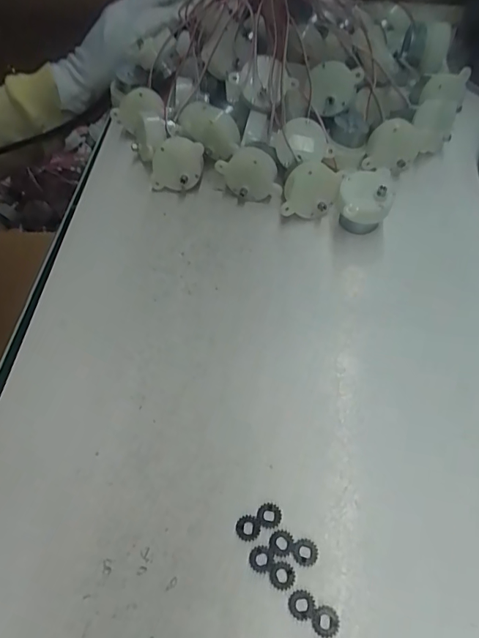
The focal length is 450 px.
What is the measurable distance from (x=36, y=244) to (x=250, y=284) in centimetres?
21.3

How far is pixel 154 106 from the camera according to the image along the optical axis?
314mm

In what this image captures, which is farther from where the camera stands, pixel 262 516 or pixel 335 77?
pixel 335 77

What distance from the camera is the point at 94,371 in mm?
239

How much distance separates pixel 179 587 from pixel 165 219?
0.210 m

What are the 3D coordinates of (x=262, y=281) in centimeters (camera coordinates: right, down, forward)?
(1.4, -2.2, 26.8)

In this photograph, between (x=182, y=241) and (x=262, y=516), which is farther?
(x=182, y=241)

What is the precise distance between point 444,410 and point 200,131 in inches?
8.72

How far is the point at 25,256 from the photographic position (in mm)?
384

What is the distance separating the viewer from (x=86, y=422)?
22.6cm

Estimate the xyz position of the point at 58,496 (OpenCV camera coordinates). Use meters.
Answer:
(-0.083, 0.081, 0.208)

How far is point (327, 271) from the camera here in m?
0.269

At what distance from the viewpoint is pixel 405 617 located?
17.8cm

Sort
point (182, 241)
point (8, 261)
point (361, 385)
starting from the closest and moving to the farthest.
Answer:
point (361, 385) → point (182, 241) → point (8, 261)

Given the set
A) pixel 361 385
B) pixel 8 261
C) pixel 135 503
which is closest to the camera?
pixel 135 503

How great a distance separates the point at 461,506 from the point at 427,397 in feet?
0.167

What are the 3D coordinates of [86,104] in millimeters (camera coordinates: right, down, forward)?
(-130, -182, 385)

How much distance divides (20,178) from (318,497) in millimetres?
507

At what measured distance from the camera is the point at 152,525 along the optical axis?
0.658 ft

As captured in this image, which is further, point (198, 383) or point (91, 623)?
point (198, 383)

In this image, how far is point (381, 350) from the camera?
23.9cm

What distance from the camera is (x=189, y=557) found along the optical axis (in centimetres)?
19.3

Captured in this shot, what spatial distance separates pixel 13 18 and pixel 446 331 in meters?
0.646
